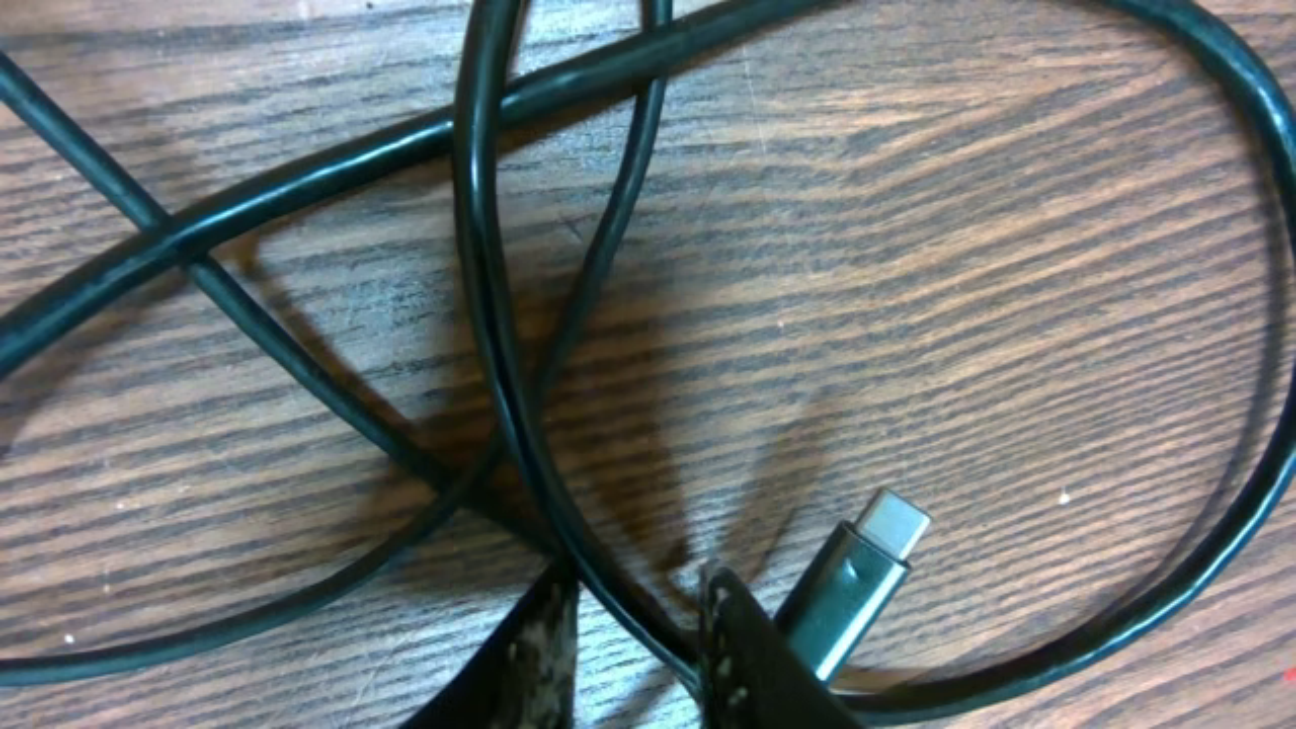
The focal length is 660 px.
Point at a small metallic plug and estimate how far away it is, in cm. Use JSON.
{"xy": [853, 578], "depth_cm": 8.7}
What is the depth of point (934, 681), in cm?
12.0
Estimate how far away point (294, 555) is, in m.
0.095
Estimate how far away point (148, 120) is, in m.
0.081
